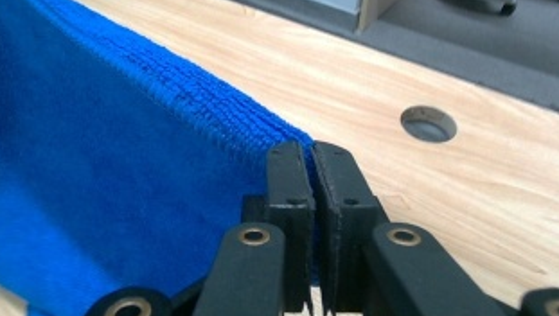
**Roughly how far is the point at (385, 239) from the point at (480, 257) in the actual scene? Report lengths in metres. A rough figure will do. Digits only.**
0.23

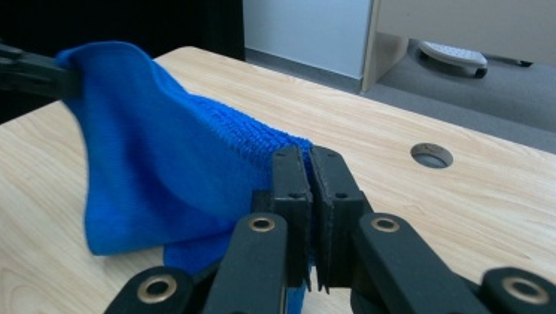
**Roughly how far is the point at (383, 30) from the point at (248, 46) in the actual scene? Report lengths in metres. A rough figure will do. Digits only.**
0.83

